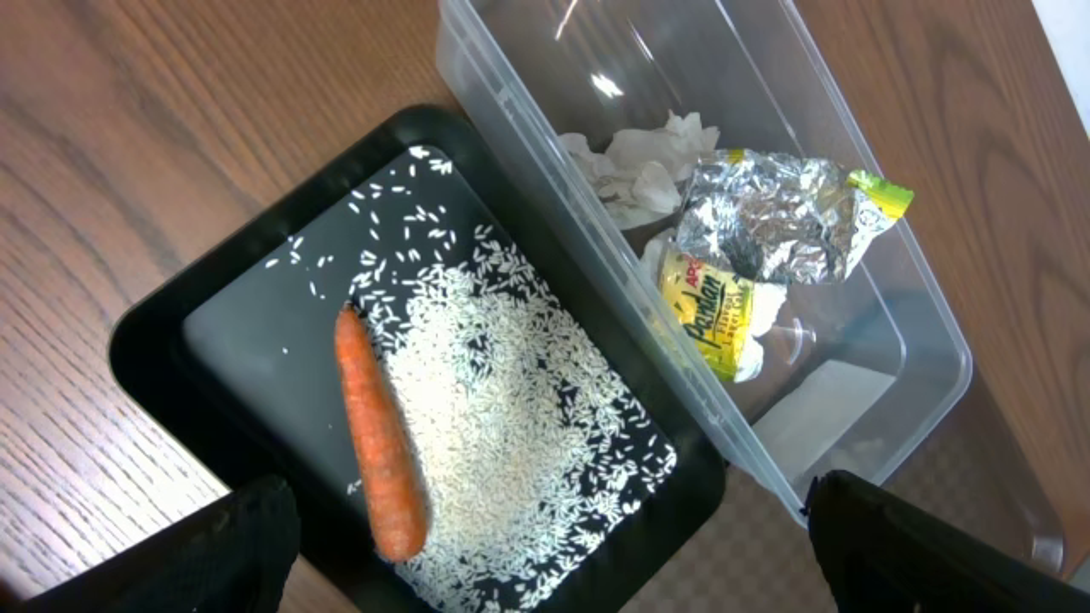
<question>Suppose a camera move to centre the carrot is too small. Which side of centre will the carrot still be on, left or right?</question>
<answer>left</answer>
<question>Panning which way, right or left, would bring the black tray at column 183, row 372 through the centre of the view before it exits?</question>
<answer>left</answer>
